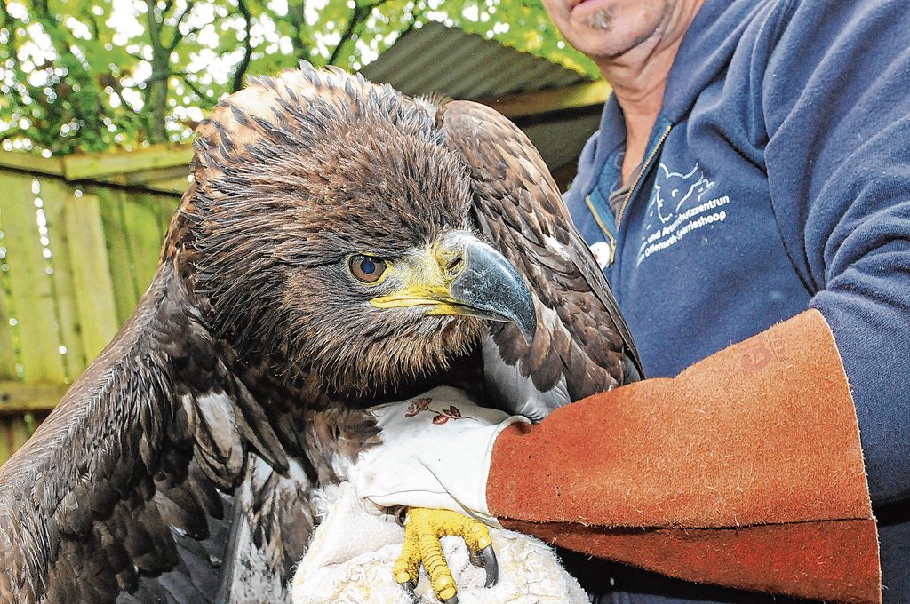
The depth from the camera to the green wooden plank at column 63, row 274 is 315.3 cm.
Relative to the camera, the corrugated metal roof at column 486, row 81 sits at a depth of 338.4 cm.
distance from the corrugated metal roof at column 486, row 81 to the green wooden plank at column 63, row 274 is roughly 143.5 cm
